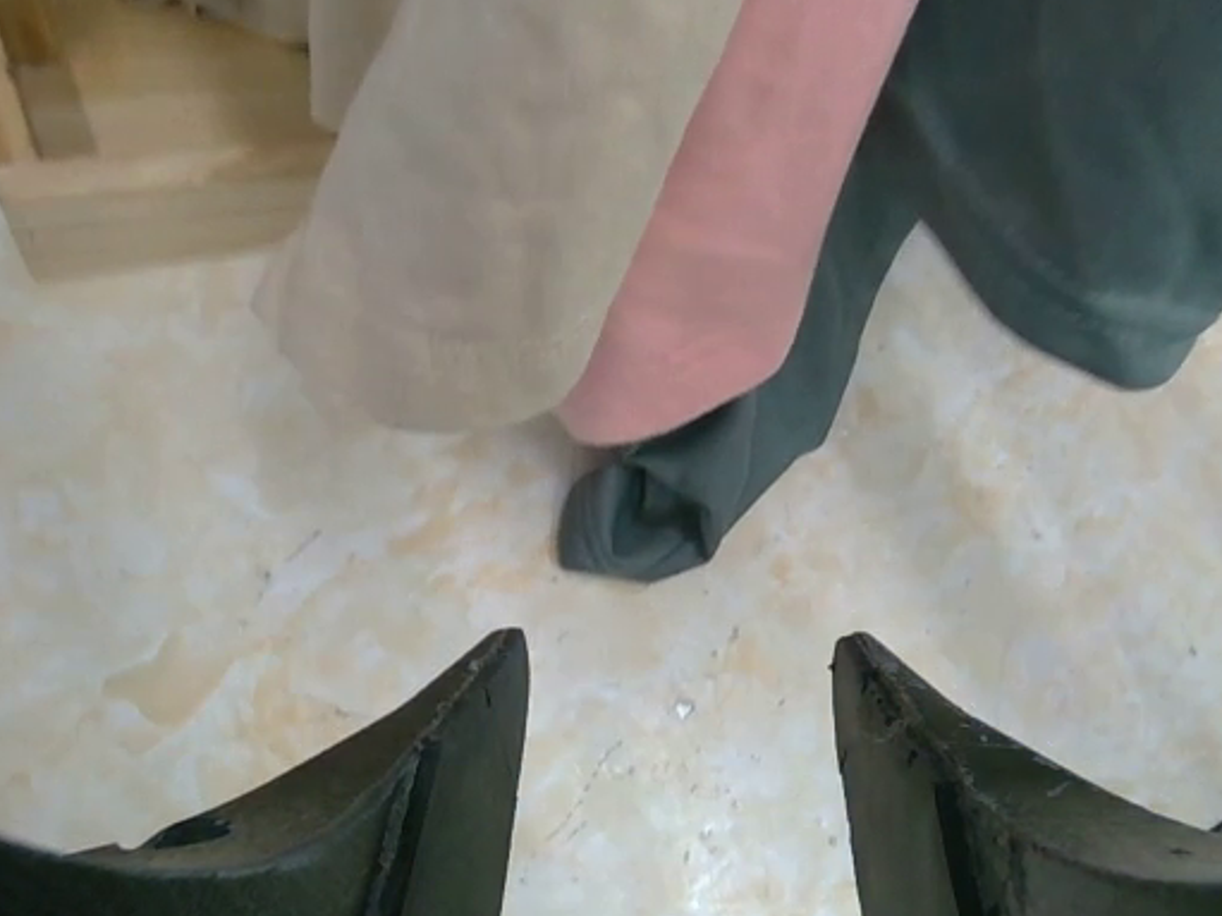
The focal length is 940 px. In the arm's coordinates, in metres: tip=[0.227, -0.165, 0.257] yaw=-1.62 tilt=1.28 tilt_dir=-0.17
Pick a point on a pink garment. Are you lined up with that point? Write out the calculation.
Pink garment: pixel (704, 314)
Going straight down, the gripper lands at: (462, 807)
Error right in the picture ≈ 0.019 m
Error up in the picture ≈ 0.095 m
Picture right, in the arm's axes = (cos(yaw), sin(yaw)) = (cos(-1.62), sin(-1.62)) = (-0.049, -0.999)
Picture up, in the arm's axes = (-sin(yaw), cos(yaw)) = (0.999, -0.049)
Move = error right · picture right + error up · picture up = 0.019 · (-0.049, -0.999) + 0.095 · (0.999, -0.049) = (0.094, -0.024) m
Target = tip + move = (0.227, -0.165) + (0.094, -0.024) = (0.321, -0.189) m
Length of the move = √(0.094² + (-0.024)²) = 0.097 m
Lined up (within 0.02 m)? 0.097 ≥ 0.02, so no
